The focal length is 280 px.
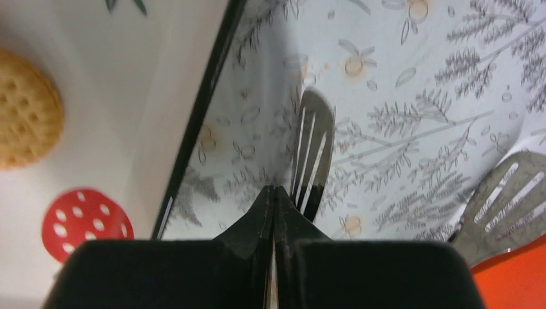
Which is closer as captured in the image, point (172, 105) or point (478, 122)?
point (172, 105)

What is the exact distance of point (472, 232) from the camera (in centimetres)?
20.3

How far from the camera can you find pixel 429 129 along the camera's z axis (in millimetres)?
155

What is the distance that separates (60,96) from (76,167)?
1.23 inches

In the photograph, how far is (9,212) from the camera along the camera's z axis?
0.125m

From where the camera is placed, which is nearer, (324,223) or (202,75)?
(202,75)

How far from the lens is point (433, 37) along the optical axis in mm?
131

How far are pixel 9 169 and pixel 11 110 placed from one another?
36mm

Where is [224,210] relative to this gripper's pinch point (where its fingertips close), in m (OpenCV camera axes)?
(-0.027, 0.010, 0.002)

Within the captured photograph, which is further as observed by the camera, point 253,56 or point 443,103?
point 443,103

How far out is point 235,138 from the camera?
135 millimetres

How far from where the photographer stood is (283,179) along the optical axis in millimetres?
151

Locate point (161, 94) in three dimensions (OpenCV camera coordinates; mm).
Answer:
(-49, -27, 118)

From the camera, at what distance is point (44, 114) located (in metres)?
0.102

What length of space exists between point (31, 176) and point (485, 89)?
22.8cm

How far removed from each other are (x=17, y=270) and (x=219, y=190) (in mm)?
109

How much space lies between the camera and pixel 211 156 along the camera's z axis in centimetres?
13.6

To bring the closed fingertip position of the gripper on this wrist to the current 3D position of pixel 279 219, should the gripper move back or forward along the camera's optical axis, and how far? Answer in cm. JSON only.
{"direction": "back", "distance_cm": 5.0}

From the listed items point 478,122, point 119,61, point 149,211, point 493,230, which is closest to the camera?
point 119,61

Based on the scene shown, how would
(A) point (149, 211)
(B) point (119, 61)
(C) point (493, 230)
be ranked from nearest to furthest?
(B) point (119, 61) < (A) point (149, 211) < (C) point (493, 230)

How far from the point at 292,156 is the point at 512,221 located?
0.184 m

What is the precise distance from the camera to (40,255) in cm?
13.8

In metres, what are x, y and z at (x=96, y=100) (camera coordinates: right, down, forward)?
(-0.074, -0.023, 0.114)

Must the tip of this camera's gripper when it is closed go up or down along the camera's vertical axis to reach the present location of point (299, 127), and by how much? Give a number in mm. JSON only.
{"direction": "up", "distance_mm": 33}

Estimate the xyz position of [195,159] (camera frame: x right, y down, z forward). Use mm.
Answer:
(-39, 1, 135)

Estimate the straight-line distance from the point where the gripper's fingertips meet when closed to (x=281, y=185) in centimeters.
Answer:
0.6

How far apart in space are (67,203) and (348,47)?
0.487 feet
